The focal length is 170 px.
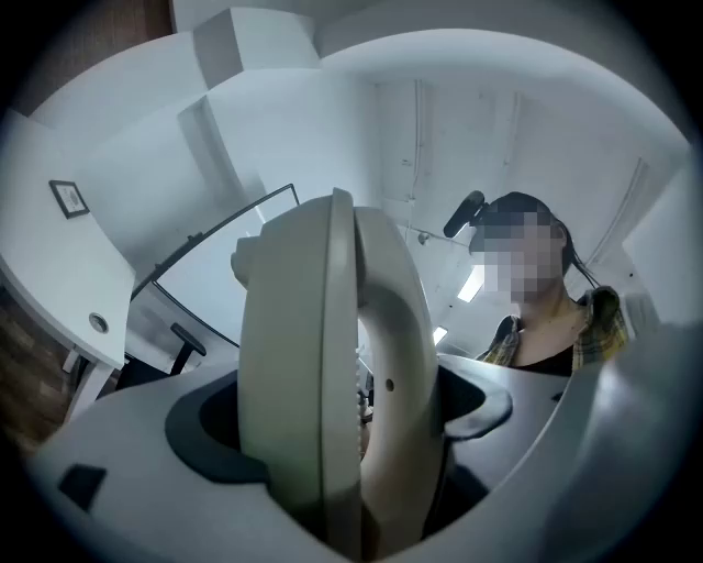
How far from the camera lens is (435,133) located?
1216 mm

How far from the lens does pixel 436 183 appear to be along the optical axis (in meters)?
1.551

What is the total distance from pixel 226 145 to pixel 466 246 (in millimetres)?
2368

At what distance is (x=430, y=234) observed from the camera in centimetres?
196.2

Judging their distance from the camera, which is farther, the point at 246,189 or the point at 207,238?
the point at 246,189

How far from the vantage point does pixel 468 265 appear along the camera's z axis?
1916 millimetres

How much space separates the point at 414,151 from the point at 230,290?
1981 millimetres

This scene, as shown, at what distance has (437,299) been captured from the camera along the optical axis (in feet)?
8.926

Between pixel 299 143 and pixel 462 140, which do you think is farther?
pixel 462 140

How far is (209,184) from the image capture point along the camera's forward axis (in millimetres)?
701

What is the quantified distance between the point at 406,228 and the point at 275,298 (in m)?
2.247

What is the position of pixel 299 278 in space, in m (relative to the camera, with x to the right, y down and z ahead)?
(-0.023, 0.000, 0.074)

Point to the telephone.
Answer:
(320, 375)

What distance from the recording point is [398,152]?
1.484 m

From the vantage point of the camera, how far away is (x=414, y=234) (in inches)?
82.06

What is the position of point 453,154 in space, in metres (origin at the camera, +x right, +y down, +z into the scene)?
(1.021, -1.240, 1.263)

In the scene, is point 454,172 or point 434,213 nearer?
point 454,172

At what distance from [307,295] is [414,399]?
3.29 inches
